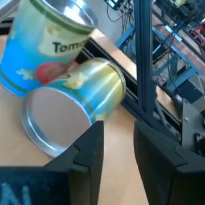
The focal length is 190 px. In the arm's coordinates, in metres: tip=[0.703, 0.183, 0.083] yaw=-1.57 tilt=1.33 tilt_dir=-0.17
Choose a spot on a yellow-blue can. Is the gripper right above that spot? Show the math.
Yellow-blue can: pixel (73, 102)
Where the gripper would land: (55, 190)
Gap right in the image ≈ -0.025 m, after correcting for the viewing angle (in raw pixels, the point is right of the landing spot)
Gap up in the image ≈ 0.029 m
Image right, in the arm's axes = (cos(yaw), sin(yaw)) = (cos(-1.57), sin(-1.57)) = (0.001, -1.000)
Image up, in the arm's axes = (-sin(yaw), cos(yaw)) = (1.000, 0.001)
Move = gap right × image right + gap up × image up = -0.025 × (0.001, -1.000) + 0.029 × (1.000, 0.001) = (0.029, 0.025) m
Target = tip + move = (0.703, 0.183) + (0.029, 0.025) = (0.732, 0.208) m
Length of the move = √(0.029² + 0.025²) = 0.038 m
Lined up (within 0.02 m)? 0.038 ≥ 0.02, so no
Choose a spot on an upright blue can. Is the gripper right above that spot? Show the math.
Upright blue can: pixel (42, 42)
Where the gripper would land: (55, 190)
Gap right in the image ≈ -0.065 m
Gap up in the image ≈ 0.071 m
Image right, in the arm's axes = (cos(yaw), sin(yaw)) = (cos(-1.57), sin(-1.57)) = (0.001, -1.000)
Image up, in the arm's axes = (-sin(yaw), cos(yaw)) = (1.000, 0.001)
Move = gap right × image right + gap up × image up = -0.065 × (0.001, -1.000) + 0.071 × (1.000, 0.001) = (0.071, 0.065) m
Target = tip + move = (0.703, 0.183) + (0.071, 0.065) = (0.774, 0.248) m
Length of the move = √(0.071² + 0.065²) = 0.096 m
Lined up (within 0.02 m)? 0.096 ≥ 0.02, so no
